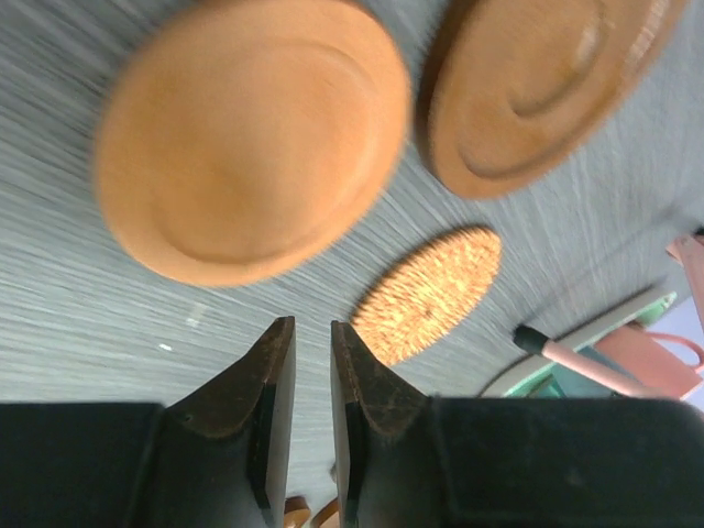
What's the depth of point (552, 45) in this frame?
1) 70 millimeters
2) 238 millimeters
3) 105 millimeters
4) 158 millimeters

4

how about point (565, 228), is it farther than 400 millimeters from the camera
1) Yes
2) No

2

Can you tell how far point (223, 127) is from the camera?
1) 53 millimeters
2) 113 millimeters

2

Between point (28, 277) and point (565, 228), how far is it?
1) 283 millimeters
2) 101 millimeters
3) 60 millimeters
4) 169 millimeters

1

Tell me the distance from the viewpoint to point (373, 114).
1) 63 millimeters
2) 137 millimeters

2

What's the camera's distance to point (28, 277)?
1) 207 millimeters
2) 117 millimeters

2

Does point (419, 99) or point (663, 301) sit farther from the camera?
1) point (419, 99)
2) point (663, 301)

2

